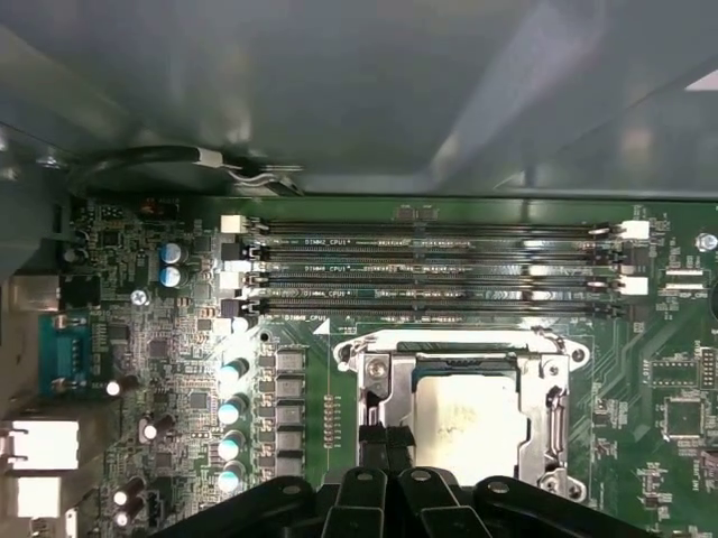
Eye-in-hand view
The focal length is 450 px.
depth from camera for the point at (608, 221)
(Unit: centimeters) It's roughly 17.9 cm from the lens.
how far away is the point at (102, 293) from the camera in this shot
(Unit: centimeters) It's about 17.9 cm away.
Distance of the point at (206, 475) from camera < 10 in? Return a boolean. True
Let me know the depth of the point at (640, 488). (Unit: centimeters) Looks like 18.3 cm.
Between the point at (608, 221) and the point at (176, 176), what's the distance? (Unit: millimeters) 167 mm or so.
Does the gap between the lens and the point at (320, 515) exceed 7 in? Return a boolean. False
